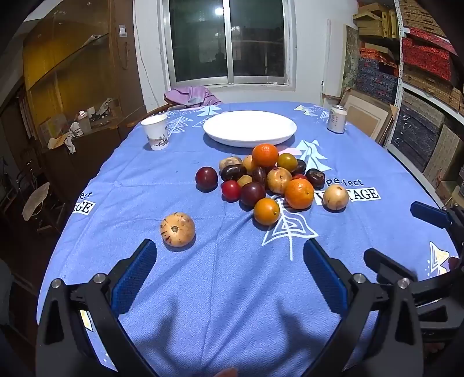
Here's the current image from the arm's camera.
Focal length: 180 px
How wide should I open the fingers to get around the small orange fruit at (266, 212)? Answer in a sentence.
My estimate is 3.6 centimeters.
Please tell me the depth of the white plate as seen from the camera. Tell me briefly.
Roughly 50.7 centimeters from the viewpoint.
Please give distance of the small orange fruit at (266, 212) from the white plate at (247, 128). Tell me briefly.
Roughly 34.8 centimeters.
